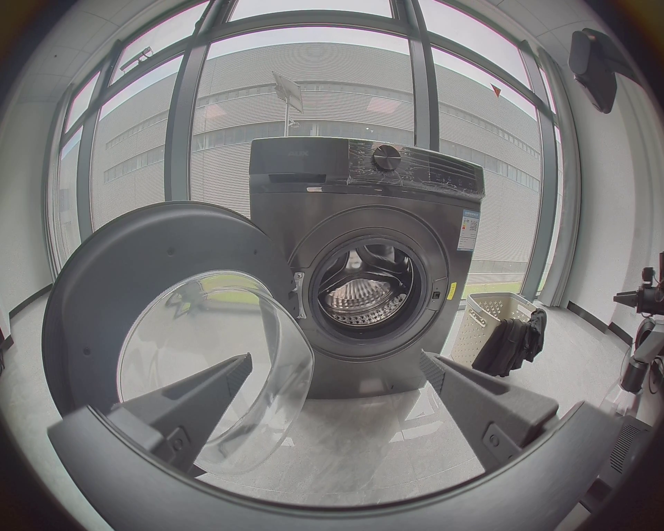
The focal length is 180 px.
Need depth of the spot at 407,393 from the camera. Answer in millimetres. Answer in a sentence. The range from the camera to the spot at 407,393 is 610mm.
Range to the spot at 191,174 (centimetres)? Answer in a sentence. The distance from the camera to the spot at 191,174 is 89.8cm.
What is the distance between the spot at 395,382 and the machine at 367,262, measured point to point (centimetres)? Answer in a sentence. Measured point to point, the spot at 395,382 and the machine at 367,262 are 49.0cm apart.
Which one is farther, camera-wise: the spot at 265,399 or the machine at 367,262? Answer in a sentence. Between the spot at 265,399 and the machine at 367,262, the object deeper in the scene is the machine at 367,262.
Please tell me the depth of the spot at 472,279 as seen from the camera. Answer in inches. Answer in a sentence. Relative to the camera, the spot at 472,279 sits at a depth of 48.3in.
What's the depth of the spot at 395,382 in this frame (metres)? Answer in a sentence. From the lens, the spot at 395,382 is about 0.578m away.
